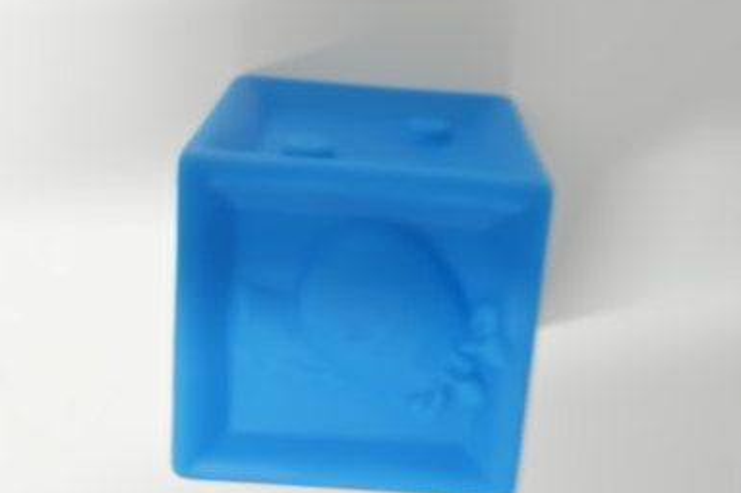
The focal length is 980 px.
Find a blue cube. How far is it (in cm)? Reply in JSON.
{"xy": [362, 254], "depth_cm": 14.5}
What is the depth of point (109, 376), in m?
0.207
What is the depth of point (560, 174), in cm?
19.4
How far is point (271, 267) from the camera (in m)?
0.146
